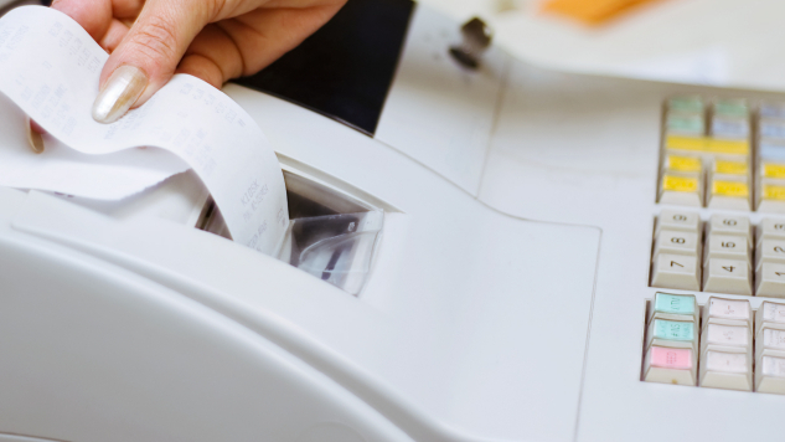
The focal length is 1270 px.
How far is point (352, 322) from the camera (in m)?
0.455
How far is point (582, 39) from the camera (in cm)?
84.4
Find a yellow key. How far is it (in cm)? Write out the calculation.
Pixel: (706, 145)
Edges: (665, 142), (747, 148)
Apparent size = sqrt((747 - 665)^2 + (148 - 142)^2) = 82 px
Actual size: about 3.7 cm
Distance from the camera = focal length * actual size / apparent size = 1270 * 3.7 / 82 = 57.3 cm
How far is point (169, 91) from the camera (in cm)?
48.9
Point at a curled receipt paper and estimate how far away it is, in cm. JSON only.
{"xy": [88, 148], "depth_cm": 46.8}
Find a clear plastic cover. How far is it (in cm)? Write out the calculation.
Pixel: (321, 231)
Edges: (212, 201), (376, 246)
Apparent size = sqrt((376 - 212)^2 + (246 - 201)^2) = 170 px
Actual size: about 6.9 cm
Distance from the camera = focal length * actual size / apparent size = 1270 * 6.9 / 170 = 51.5 cm
